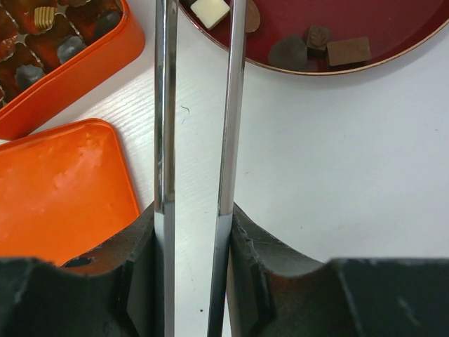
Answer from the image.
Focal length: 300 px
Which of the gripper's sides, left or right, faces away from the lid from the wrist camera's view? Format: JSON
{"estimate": "right"}

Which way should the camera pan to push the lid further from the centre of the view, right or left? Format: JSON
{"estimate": "right"}

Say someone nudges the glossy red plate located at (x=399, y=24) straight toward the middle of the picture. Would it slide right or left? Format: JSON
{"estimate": "left"}

